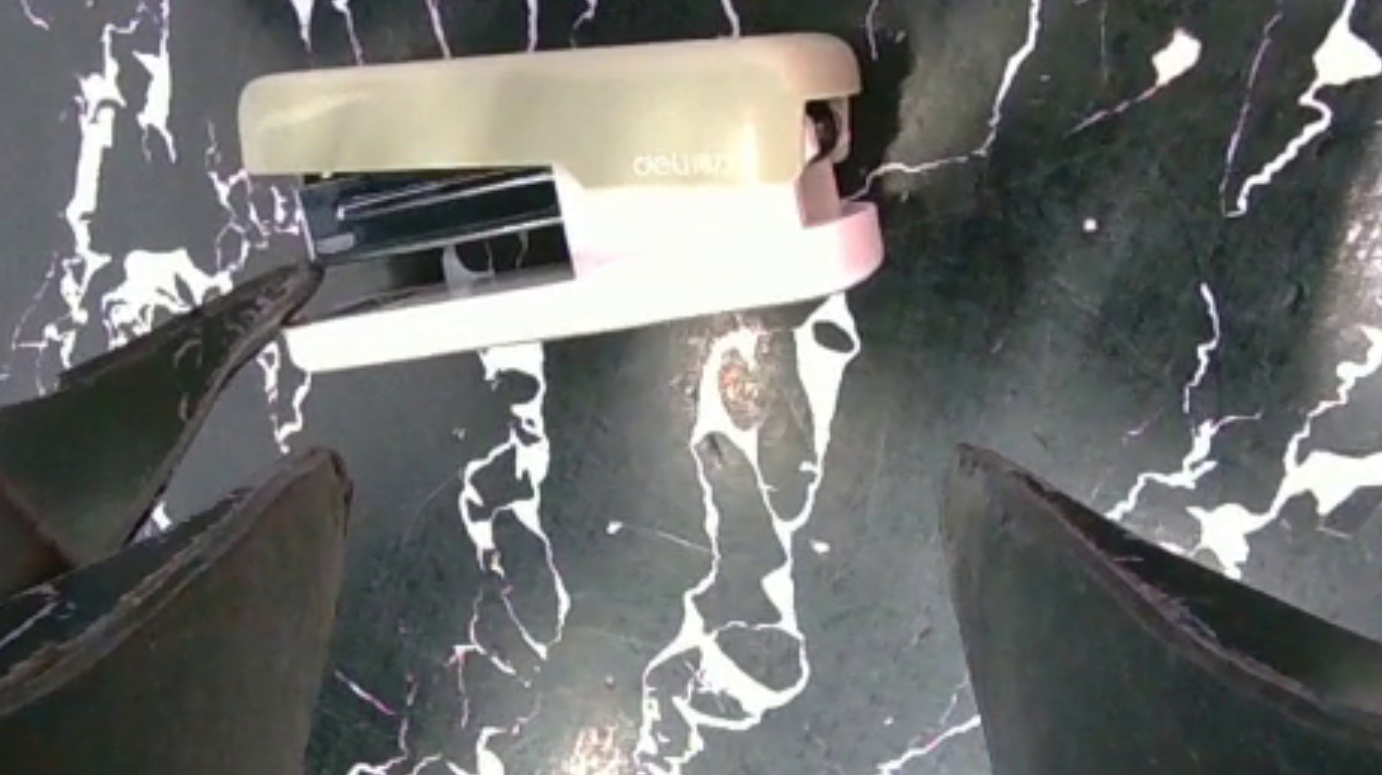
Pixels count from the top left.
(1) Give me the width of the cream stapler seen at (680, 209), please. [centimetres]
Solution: 4.2 cm
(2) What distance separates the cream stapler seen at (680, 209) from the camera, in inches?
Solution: 6.7 in
